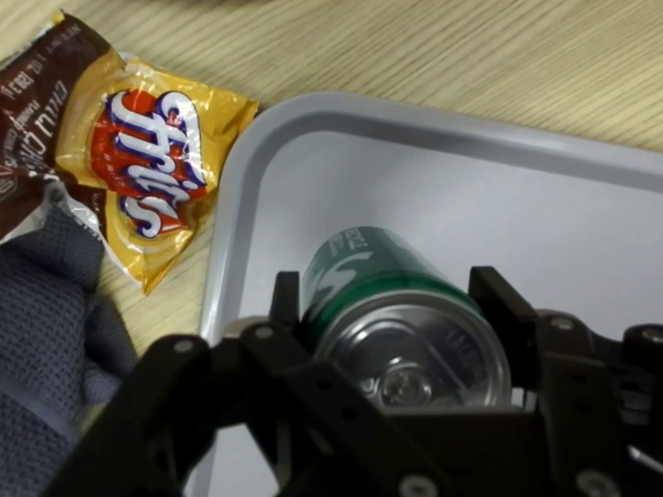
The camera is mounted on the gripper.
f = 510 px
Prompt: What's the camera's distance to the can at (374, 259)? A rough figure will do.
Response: Approx. 16 cm.

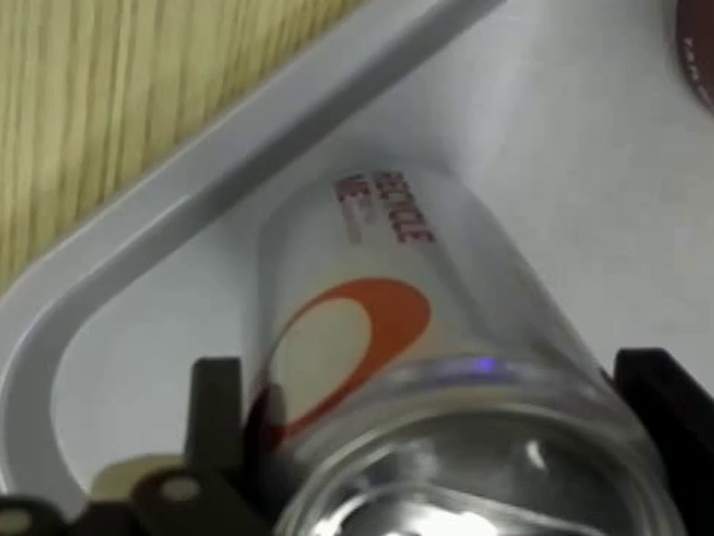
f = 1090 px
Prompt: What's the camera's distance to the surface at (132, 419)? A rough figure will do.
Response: Approx. 26 cm.

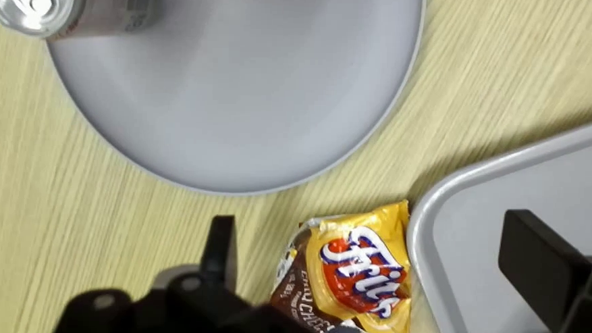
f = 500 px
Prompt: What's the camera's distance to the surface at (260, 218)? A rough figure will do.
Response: Approx. 39 cm.

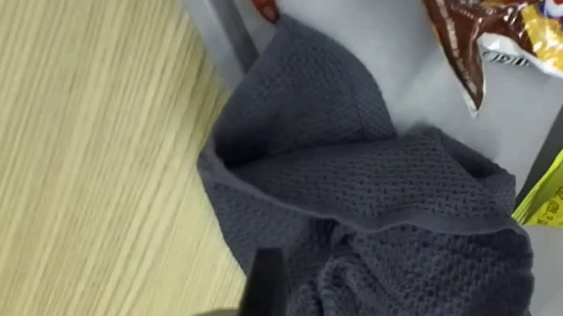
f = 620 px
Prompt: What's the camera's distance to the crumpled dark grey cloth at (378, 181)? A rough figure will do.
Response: Approx. 28 cm.

